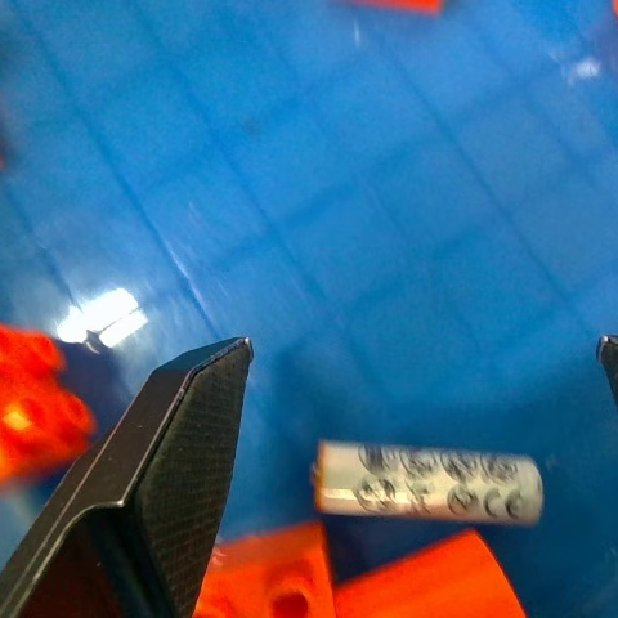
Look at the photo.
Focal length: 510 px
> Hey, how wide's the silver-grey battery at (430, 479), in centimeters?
1.4
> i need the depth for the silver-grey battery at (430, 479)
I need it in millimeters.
107
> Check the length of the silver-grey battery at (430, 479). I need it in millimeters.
49
